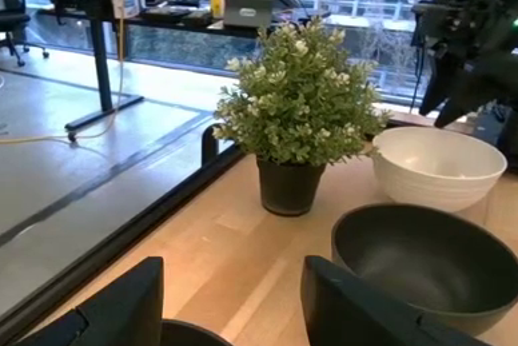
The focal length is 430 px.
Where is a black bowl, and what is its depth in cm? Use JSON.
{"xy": [427, 257], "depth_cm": 43.2}
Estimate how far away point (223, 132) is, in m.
0.503
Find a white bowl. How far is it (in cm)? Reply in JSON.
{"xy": [434, 183], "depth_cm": 48.4}
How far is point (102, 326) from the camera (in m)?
0.068
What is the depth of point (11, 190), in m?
2.319
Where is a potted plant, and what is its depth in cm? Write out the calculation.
Location: (297, 115)
Edge pixels: (246, 59), (342, 159)
Span in the image = √((342 - 246)² + (159 - 59)²) = 139 px
Real span ≈ 15.3 cm
Distance from the camera = focal length · real span / span in the image = 430 · 15.3 / 139 = 47.3 cm
